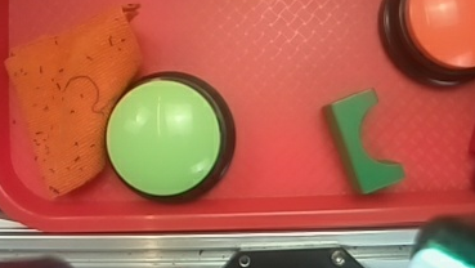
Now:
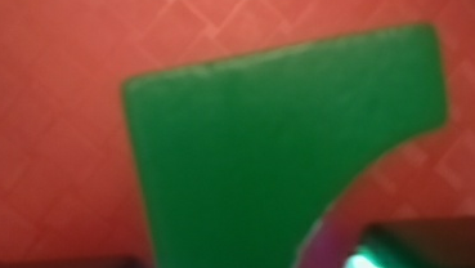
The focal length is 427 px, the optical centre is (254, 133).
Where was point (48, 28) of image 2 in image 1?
[305, 89]
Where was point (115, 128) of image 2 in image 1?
[319, 111]
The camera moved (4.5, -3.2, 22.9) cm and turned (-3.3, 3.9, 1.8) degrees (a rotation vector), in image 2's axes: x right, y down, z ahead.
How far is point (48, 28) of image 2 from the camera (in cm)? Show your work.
Match in image 1: (305, 89)
Lens distortion: too large to triangulate
Depth ≈ 6.3 cm
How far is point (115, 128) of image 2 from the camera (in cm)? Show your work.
Match in image 1: (319, 111)
Lens distortion: small
Without the rotation = (319, 111) rotated by (3.3, -3.9, -1.8) degrees = (289, 85)
Parallax in x = 289 − 115 = 174 px
Pixels from centre = 289 − 254 = 35 px
Depth = (focal length × move right − pixels from centre × move ahead) / parallax = (427 × 4.5 − 35 × 22.9) / 174 = (1921.5 − 801.5) / 174 = 1120 / 174 = 6.4 cm
